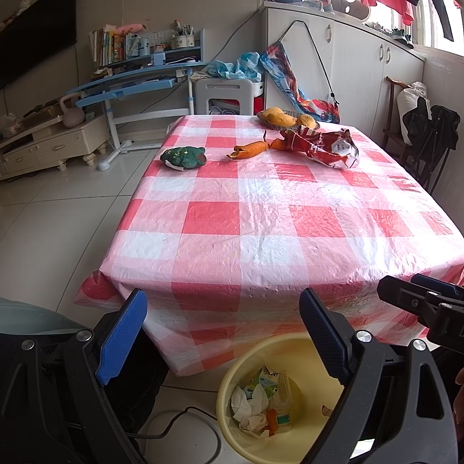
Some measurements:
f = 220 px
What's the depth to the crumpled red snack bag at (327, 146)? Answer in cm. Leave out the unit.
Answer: 31.5
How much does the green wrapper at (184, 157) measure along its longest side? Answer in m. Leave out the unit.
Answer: 0.066
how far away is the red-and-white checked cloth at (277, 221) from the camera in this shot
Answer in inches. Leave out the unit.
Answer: 8.7
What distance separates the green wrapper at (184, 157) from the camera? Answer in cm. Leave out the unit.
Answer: 28.5
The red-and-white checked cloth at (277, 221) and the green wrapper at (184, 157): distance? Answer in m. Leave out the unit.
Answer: 0.155
